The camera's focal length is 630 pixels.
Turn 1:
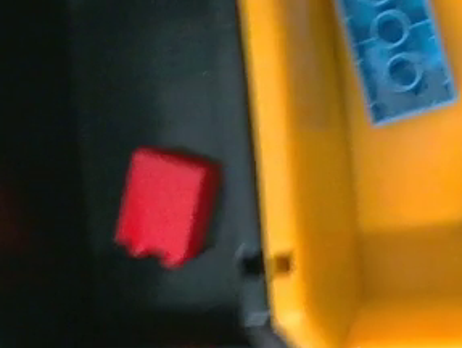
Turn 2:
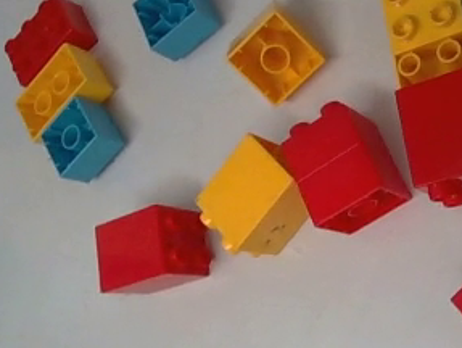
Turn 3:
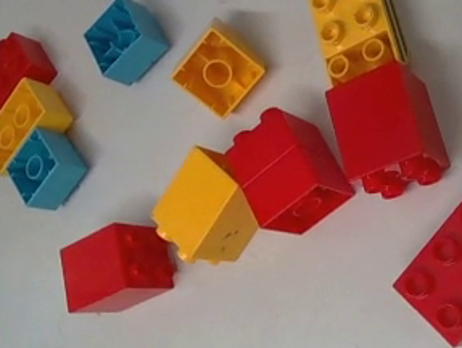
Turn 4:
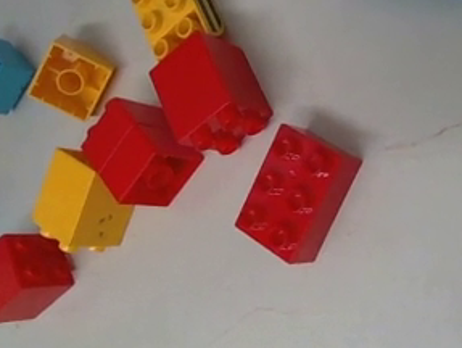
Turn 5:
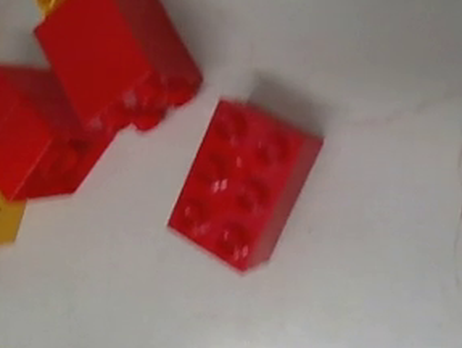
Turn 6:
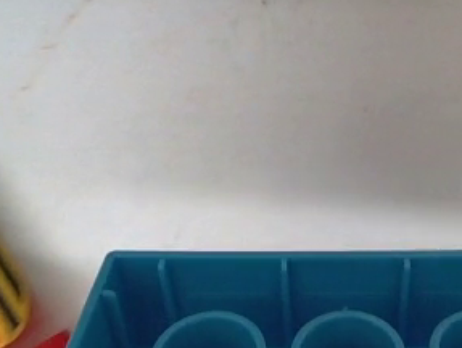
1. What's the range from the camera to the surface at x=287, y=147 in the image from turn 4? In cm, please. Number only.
25.2
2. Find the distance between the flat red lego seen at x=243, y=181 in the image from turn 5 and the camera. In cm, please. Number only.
20.1
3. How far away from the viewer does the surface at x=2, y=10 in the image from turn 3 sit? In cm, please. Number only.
44.5
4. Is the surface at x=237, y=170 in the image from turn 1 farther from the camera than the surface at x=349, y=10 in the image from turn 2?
nope
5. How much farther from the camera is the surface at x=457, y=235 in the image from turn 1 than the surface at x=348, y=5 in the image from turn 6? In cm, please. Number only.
7.8
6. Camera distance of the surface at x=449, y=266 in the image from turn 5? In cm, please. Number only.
19.0
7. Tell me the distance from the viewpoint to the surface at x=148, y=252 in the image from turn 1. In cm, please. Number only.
27.9
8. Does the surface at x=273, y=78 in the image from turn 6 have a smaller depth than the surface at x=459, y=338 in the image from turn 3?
yep
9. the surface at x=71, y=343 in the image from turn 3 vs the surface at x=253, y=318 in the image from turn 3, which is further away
surface at x=71, y=343 in the image from turn 3
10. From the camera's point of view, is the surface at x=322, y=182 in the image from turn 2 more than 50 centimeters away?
nope
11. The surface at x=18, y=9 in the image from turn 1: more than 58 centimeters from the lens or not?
nope
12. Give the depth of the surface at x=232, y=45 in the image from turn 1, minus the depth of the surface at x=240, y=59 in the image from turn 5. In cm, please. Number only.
-4.0
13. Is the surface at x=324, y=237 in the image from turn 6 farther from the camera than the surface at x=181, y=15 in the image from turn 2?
nope
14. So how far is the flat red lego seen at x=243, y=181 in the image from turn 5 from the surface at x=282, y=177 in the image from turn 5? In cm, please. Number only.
1.3
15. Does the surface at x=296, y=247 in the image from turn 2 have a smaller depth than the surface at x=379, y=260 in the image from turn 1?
nope
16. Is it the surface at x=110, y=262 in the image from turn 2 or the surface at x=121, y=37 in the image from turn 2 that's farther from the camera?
surface at x=121, y=37 in the image from turn 2
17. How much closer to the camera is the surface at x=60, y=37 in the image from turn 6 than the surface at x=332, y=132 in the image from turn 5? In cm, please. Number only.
3.7
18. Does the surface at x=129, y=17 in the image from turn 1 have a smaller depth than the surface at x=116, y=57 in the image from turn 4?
yep
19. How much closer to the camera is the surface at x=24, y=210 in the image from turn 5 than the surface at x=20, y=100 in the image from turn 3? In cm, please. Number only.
10.8
